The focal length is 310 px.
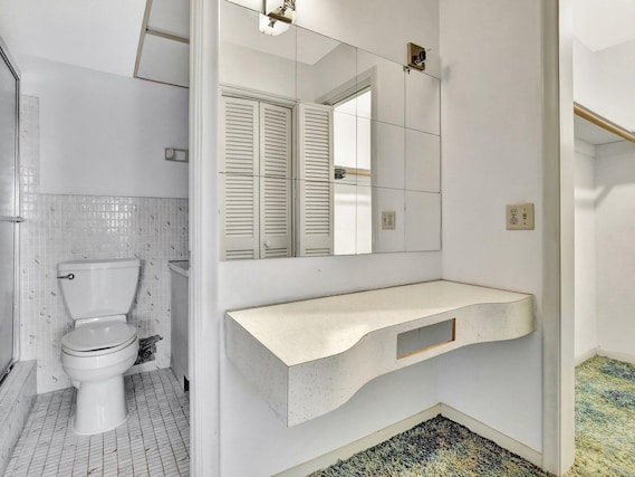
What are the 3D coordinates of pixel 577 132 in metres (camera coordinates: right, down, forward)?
(1.70, -0.70, 2.12)

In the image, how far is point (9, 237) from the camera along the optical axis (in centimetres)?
181

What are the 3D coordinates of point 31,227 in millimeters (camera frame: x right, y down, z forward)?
(-1899, -74, 1993)

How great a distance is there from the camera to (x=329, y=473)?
4.39 ft

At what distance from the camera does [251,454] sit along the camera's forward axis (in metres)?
1.19

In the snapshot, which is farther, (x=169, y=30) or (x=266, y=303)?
(x=169, y=30)

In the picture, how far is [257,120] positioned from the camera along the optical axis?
1224 millimetres

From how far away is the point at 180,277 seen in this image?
6.93ft

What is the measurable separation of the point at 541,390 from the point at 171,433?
1812 mm

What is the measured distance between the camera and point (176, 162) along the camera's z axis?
2.52m

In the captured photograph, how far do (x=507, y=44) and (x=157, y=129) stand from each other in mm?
2349

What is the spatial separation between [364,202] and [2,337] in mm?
2142

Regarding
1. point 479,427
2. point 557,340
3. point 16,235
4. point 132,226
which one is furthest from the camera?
point 132,226

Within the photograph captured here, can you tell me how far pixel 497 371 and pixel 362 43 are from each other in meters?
1.72

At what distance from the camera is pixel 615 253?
7.97 feet

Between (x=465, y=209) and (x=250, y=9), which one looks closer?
(x=250, y=9)

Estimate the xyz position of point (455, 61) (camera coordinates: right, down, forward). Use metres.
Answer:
(0.75, -0.96, 1.72)

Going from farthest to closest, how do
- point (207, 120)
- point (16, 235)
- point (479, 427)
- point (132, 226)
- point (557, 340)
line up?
point (132, 226) > point (16, 235) > point (479, 427) > point (557, 340) > point (207, 120)

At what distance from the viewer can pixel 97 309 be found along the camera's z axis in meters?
2.04

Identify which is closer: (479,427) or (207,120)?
(207,120)

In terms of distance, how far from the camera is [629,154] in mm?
2350

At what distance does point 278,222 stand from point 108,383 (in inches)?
55.0

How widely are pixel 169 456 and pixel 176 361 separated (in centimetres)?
83
